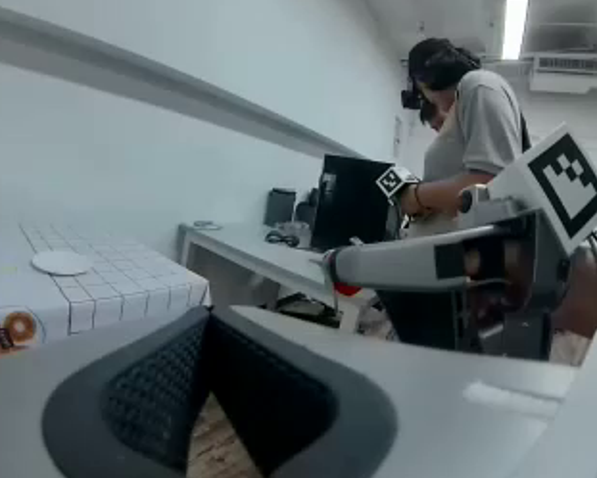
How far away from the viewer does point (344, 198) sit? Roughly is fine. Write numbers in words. One hundred fifty-eight centimetres.
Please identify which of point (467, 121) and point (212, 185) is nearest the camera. Point (467, 121).
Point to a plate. (58, 262)
